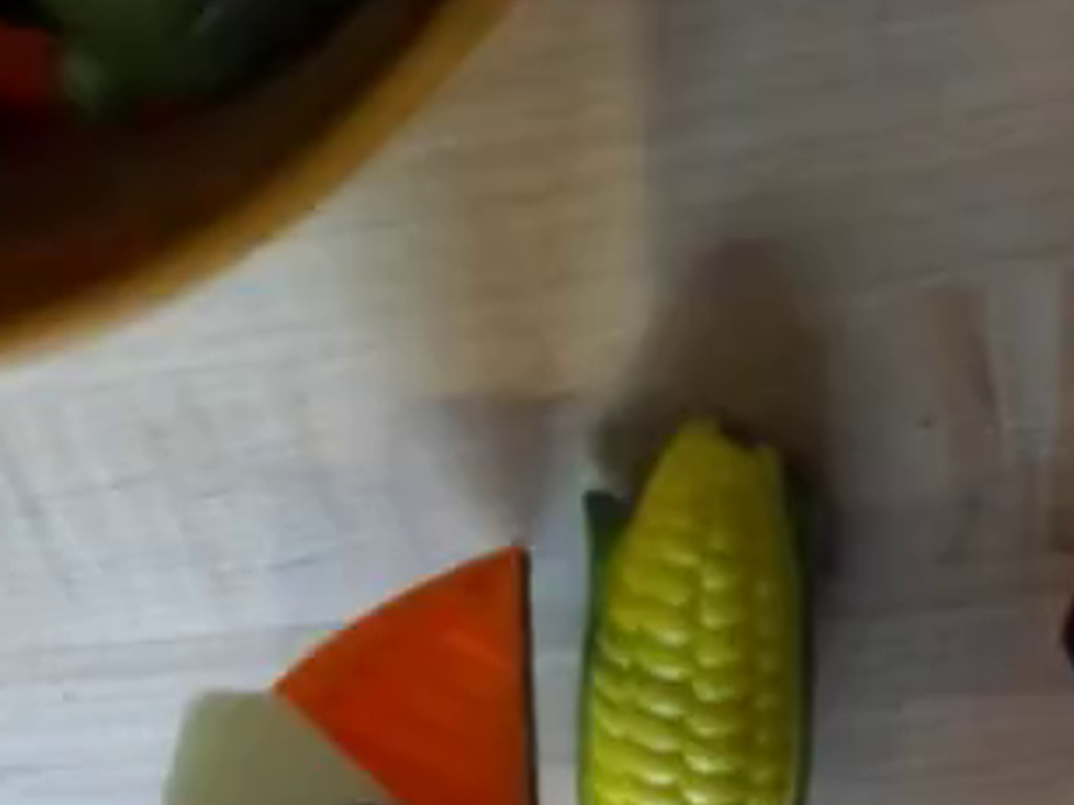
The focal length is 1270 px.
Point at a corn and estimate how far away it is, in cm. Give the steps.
Pixel: (694, 687)
Endpoints: (585, 698), (802, 698)
Apparent size = 802 − 585 = 217 px
Real size ≈ 3.2 cm
Depth = focal length × real size / apparent size = 1270 × 3.2 / 217 = 18.7 cm
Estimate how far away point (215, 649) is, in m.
0.216
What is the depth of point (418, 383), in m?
0.192
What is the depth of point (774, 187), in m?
0.177
